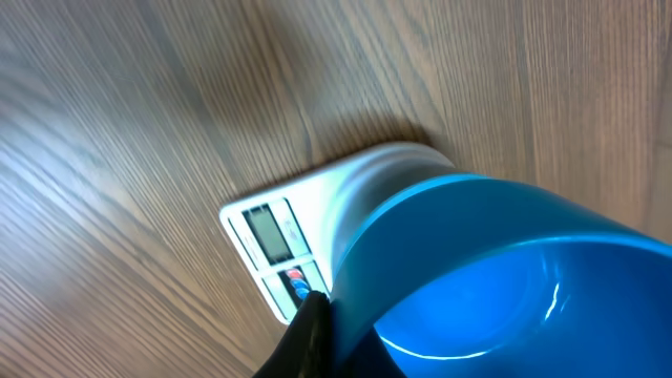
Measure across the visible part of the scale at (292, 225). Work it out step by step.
Actual size: about 20.8 cm
Edge pixels: (248, 269), (444, 156)
Size in pixels = sqrt((444 - 248)^2 + (269 - 156)^2) = 226 px
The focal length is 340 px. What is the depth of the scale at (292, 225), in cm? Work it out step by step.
Depth = focal length * actual size / size in pixels = 340 * 20.8 / 226 = 31.3 cm
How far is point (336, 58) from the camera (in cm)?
27.6
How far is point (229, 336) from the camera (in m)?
0.367
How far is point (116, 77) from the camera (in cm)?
24.4
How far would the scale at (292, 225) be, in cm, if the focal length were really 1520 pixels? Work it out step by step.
Depth = focal length * actual size / size in pixels = 1520 * 20.8 / 226 = 139.9 cm
